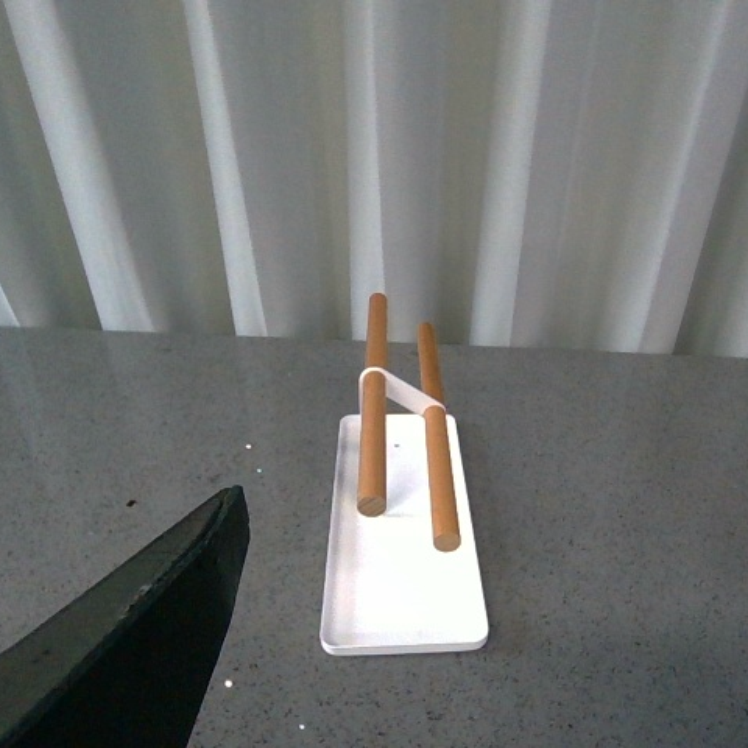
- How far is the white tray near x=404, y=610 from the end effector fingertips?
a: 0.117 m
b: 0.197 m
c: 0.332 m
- c
